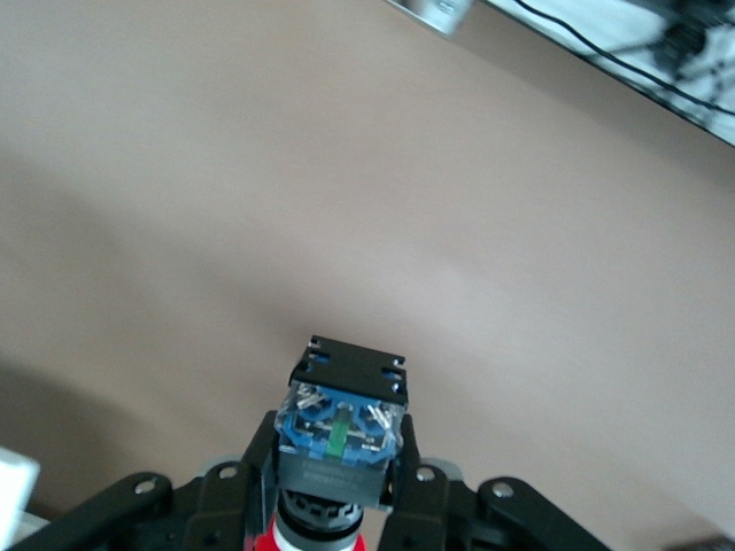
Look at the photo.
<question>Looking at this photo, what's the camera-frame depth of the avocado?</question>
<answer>I can't tell, because I don't see any avocado.</answer>
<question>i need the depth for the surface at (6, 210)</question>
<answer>The camera is 15.2 inches from the surface at (6, 210).</answer>
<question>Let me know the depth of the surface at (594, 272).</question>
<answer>13.7 inches, roughly.</answer>
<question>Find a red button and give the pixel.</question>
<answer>(333, 458)</answer>
